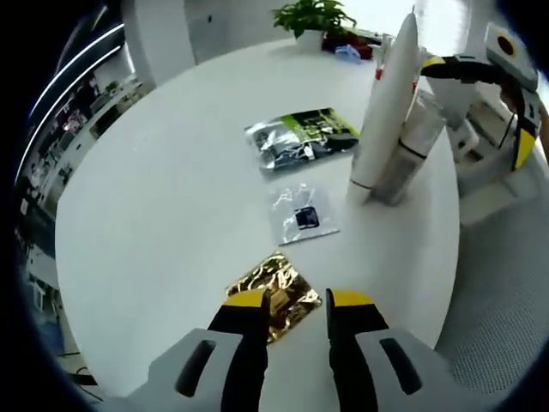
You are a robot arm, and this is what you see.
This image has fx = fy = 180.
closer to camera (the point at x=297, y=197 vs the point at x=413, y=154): The point at x=413, y=154.
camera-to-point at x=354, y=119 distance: 10.7 in.
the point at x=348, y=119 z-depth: 10.6 in.
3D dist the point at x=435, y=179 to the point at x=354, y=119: 6.5 in.
